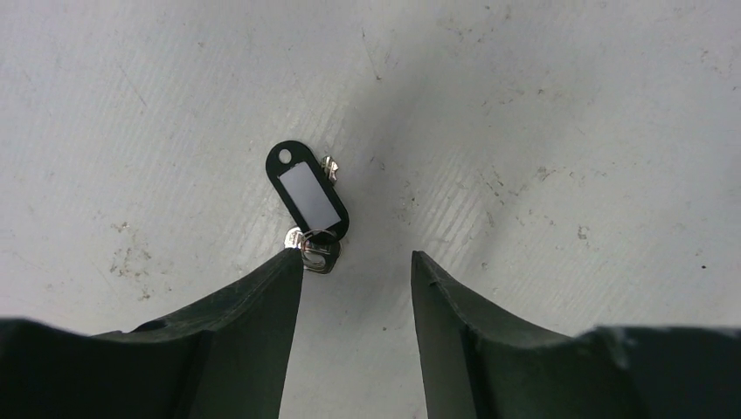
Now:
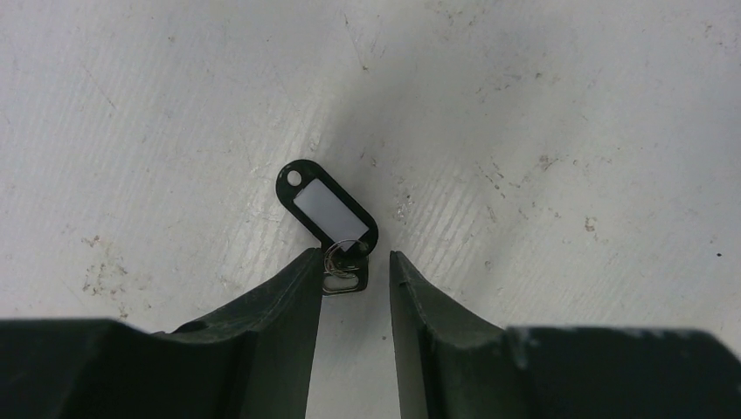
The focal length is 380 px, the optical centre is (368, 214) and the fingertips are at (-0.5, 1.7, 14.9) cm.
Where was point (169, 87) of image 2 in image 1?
[196, 89]
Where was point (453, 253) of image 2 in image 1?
[452, 254]
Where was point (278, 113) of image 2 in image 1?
[296, 117]
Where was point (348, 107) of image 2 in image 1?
[361, 114]
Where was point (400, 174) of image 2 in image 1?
[407, 178]
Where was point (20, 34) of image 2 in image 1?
[64, 35]
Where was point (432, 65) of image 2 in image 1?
[442, 77]
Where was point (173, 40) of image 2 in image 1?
[202, 46]
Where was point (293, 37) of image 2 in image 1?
[313, 46]
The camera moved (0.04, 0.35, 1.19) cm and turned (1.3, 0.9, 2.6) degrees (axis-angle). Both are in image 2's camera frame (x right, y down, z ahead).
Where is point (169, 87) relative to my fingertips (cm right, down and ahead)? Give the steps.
Same point in image 1: (196, 89)
Lens distortion: small
Corrected for the turn = (196, 89) rotated by (-1.3, -0.9, -2.6) degrees = (185, 106)
Shift in y = 106 - 87 = 19 px
Pixels from centre = 106 - 214 = -108 px
Depth = (focal length * move down - pixels from centre * move ahead) / shift = (380 * 0.35 - (-108) * 1.19) / 19 = (133 - (-128.52)) / 19 = 261.52 / 19 = 13.8 cm
Right of the camera = (x - centre x) * depth / focal length = (169 - 368) * 13.8 / 380 = -7.2 cm
Down from the camera = (y - centre y) * depth / focal length = (87 - 214) * 13.8 / 380 = -4.6 cm
Offset = (right, down, depth) - fingertips = (-7.2, -4.6, 13.8) - (-0.5, 1.7, 14.9) = (-6.7, -6.3, -1.1) cm
Between the fingers? no
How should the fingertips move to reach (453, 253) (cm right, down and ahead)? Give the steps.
Same point in image 1: (452, 254)
Lens distortion: small
Corrected for the turn = (452, 254) rotated by (-1.3, -0.9, -2.6) degrees = (448, 259)
Shift in y = 259 - 253 = 6 px, too small to triangulate
Estimated depth: about 16.1 cm
Right of the camera = (x - centre x) * depth / focal length = (453 - 368) * 16.1 / 380 = 3.6 cm
Down from the camera = (y - centre y) * depth / focal length = (253 - 214) * 16.1 / 380 = 1.7 cm
Offset = (right, down, depth) - fingertips = (3.6, 1.7, 16.1) - (-0.5, 1.7, 14.9) = (4.1, 0.0, 1.2) cm
Between the fingers? maybe
